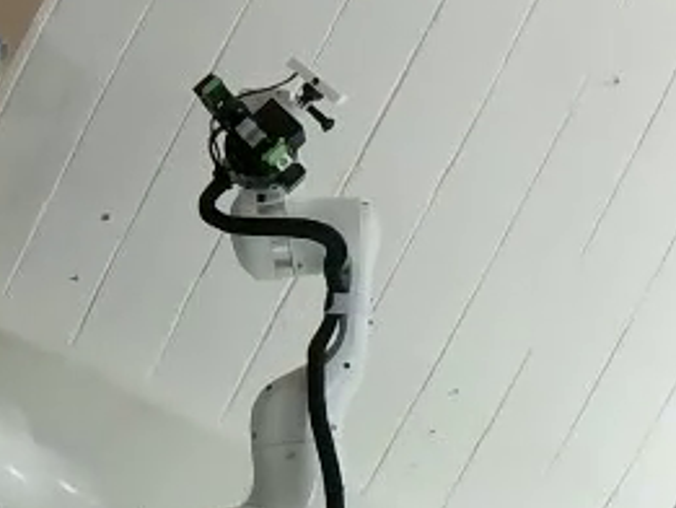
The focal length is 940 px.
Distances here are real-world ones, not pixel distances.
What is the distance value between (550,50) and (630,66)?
0.210 meters

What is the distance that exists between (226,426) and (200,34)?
89.7 centimetres

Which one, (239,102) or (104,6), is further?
(104,6)

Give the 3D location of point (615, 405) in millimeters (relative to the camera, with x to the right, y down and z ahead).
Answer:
(694, 364, 2253)

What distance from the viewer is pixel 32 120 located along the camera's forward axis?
6.704ft

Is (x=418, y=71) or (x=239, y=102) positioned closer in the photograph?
(x=239, y=102)

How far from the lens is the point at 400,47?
213.4 centimetres

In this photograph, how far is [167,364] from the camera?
210.3 centimetres

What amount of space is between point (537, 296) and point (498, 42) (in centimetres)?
60.6

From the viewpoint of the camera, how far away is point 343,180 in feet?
7.011

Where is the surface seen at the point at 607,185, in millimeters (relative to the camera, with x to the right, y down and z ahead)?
(650, -175, 2213)

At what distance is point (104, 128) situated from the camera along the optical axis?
2.061 metres

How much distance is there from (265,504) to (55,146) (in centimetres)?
129.6

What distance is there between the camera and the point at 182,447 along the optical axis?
6.947ft

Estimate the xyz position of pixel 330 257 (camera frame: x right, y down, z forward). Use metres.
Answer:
(-0.008, 0.004, 1.042)

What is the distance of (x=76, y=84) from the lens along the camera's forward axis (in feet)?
6.727

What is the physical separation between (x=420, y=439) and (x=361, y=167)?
0.655m

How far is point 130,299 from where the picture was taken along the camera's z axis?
2083 millimetres

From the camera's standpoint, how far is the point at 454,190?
7.118 feet

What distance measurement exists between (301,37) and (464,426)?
98.5cm
